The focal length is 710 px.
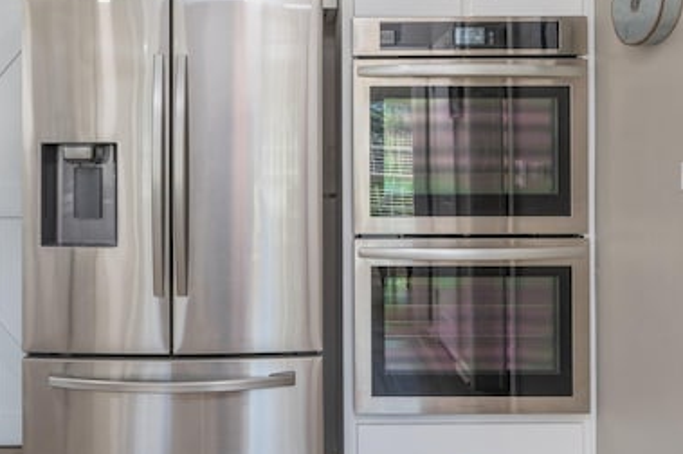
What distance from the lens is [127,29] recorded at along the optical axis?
2.00 metres

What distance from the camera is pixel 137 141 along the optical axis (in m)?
2.02

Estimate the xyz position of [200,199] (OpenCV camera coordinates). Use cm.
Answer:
(-41, -8, 206)

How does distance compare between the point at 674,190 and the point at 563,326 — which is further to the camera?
the point at 563,326

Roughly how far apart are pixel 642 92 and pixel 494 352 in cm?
94

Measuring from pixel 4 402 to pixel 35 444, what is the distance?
1.19 metres

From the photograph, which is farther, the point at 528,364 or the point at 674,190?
the point at 528,364

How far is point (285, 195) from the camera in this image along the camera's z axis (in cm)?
209

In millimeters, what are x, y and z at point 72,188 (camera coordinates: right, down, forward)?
(-812, -117, 2089)

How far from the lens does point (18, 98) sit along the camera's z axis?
9.88 ft

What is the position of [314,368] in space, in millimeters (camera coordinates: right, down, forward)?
(-83, 416, 2140)

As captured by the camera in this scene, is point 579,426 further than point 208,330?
Yes

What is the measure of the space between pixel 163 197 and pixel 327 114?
1091mm

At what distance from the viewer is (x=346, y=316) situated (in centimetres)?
241

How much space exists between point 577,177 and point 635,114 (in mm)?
322

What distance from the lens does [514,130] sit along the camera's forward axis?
92.1 inches

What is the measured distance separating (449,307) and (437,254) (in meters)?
0.18

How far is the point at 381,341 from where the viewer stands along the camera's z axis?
238 centimetres

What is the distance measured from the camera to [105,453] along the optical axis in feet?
6.88

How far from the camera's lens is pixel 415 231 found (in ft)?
7.72

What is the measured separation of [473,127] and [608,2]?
1.86 feet
